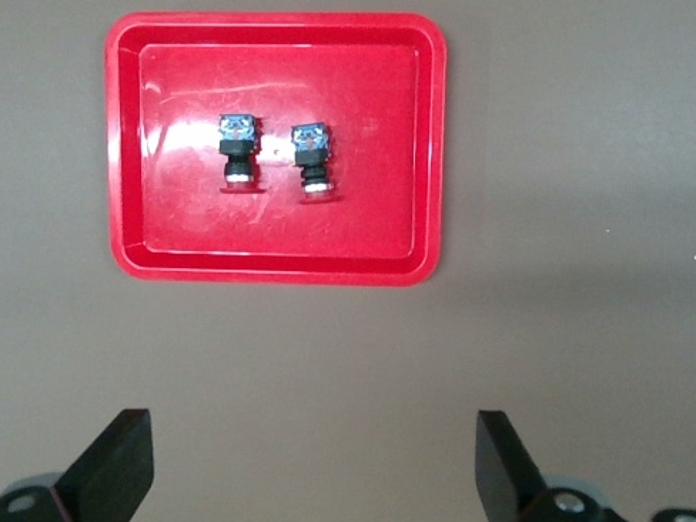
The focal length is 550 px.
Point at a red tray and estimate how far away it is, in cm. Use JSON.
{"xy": [374, 173], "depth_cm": 57.0}
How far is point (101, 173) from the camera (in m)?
0.583
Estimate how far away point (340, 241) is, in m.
0.580
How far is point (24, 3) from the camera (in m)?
0.565
